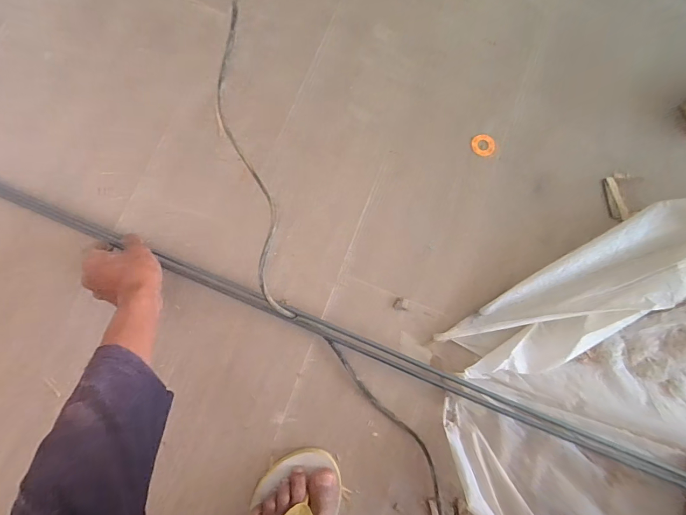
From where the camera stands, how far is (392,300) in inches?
18.84

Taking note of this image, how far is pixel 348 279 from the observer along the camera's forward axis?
48.3 cm

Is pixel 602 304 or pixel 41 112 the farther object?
pixel 41 112

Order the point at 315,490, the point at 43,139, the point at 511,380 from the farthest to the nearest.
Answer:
the point at 43,139, the point at 511,380, the point at 315,490

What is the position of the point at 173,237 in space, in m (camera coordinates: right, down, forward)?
(-0.225, -0.027, 0.492)

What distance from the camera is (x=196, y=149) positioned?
1.708 feet

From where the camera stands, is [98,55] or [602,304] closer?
[602,304]

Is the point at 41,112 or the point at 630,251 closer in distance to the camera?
the point at 630,251

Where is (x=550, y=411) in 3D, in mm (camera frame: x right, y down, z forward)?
(256, 190, 459)

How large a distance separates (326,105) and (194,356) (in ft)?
1.266

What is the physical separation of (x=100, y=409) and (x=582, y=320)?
50.7 cm

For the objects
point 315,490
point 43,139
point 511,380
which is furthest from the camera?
point 43,139

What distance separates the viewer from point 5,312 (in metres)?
0.481

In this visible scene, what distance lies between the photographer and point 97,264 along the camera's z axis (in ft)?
1.317

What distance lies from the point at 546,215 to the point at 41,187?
69.3 centimetres

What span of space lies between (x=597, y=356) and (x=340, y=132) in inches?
17.62

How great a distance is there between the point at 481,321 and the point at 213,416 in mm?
352

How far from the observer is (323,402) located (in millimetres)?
456

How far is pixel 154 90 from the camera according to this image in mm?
546

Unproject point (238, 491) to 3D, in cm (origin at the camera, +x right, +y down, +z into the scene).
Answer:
(-12.3, 27.6, 43.8)

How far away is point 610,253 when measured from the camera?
0.458 m

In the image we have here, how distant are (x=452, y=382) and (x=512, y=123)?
1.198ft

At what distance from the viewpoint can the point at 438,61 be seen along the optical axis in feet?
1.804
